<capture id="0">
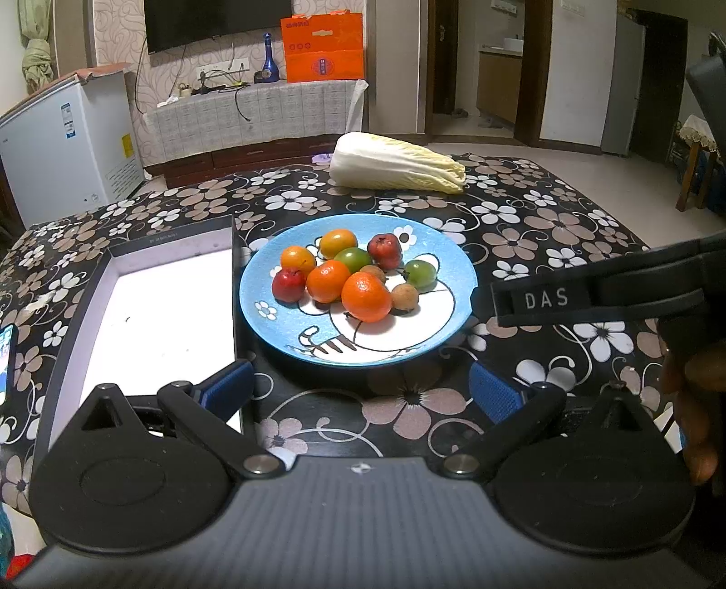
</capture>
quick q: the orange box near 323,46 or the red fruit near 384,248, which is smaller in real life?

The red fruit

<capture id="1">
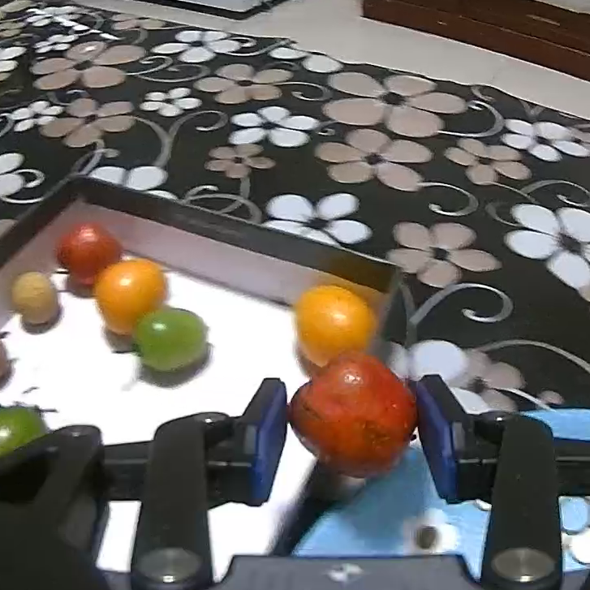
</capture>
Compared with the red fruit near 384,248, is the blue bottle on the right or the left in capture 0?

Left

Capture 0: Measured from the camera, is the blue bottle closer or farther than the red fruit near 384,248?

Farther

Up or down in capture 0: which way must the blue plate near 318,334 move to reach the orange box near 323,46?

Up

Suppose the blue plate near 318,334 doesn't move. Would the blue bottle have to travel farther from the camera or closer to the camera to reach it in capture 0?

Closer

